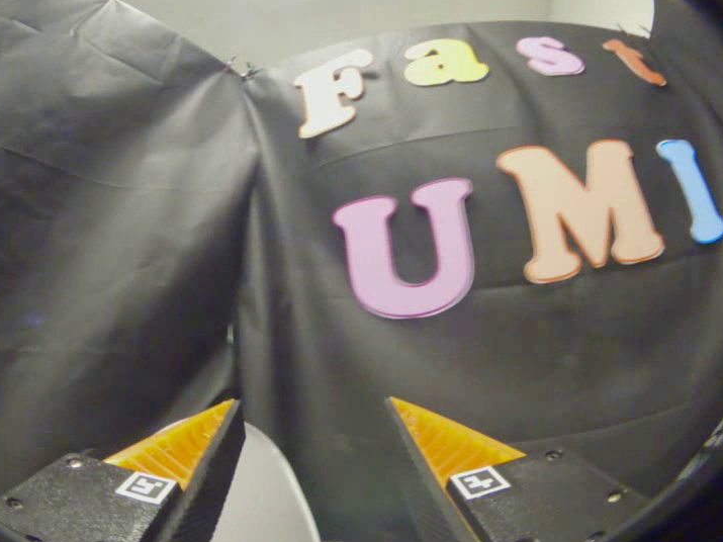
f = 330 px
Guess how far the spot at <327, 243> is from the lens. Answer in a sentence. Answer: The spot at <327, 243> sits about 28.7 in away.
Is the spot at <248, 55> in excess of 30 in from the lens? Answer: yes
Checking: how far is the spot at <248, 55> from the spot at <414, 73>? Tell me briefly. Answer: Approximately 30.7 in.
